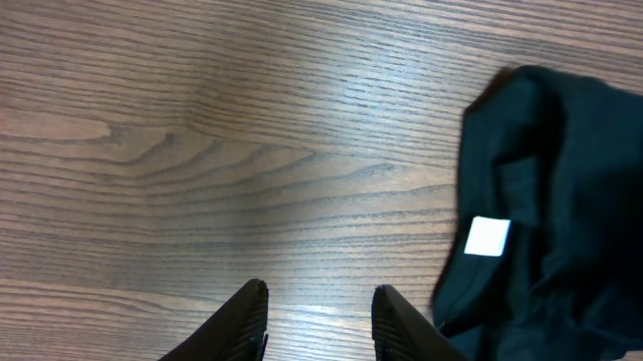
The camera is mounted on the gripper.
> How far left or right should I steer the arm to line up with the black fabric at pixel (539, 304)? Report lengths in centimeters.
Right: 17.0 centimeters.
> wrist camera vertical offset from the gripper's centerline to the black fabric
Report lengths in centimeters.
Down: 12.6 centimeters.
> How far ahead of the fingertips, along the approach axis, is the black fabric? Report lengths in centimeters.
Approx. 11.5 centimeters.
